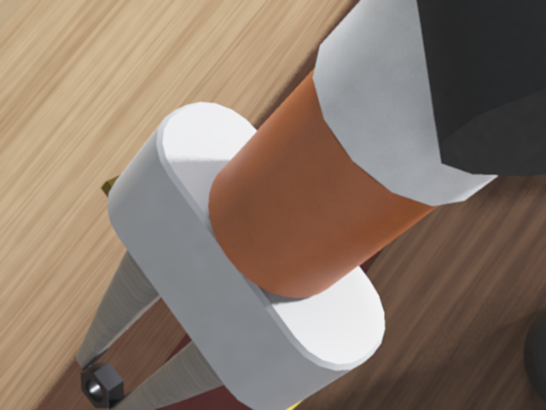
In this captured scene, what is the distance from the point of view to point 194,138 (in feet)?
1.074

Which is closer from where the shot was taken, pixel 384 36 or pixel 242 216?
pixel 384 36

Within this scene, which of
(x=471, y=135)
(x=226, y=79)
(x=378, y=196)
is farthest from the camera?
(x=226, y=79)

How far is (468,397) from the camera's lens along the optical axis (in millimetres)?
808

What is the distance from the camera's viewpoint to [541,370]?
781 millimetres

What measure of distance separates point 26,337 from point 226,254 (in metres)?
0.541

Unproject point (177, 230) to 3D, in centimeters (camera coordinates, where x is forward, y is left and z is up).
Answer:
(32.3, 3.4, -0.9)

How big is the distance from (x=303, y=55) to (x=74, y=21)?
59.9cm

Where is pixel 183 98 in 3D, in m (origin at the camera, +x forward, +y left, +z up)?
(0.762, 0.073, 0.087)

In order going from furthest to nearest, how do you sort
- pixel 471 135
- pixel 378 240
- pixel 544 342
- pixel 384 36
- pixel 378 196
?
pixel 544 342 > pixel 378 240 > pixel 378 196 > pixel 384 36 > pixel 471 135

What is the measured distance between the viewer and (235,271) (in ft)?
1.022

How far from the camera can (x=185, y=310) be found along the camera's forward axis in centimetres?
33.8

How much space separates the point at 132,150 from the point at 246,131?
0.399 m

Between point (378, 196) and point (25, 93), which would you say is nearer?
point (378, 196)

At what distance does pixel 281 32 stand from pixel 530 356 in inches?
15.21

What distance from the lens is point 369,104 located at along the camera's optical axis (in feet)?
0.792

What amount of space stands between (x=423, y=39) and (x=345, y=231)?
0.077m

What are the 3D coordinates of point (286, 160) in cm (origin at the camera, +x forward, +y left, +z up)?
(27.4, -0.4, 1.3)

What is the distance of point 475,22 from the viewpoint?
196 mm

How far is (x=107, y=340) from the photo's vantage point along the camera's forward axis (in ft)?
1.358

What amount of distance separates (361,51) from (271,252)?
0.256 ft

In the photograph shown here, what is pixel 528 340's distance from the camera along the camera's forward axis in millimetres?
806
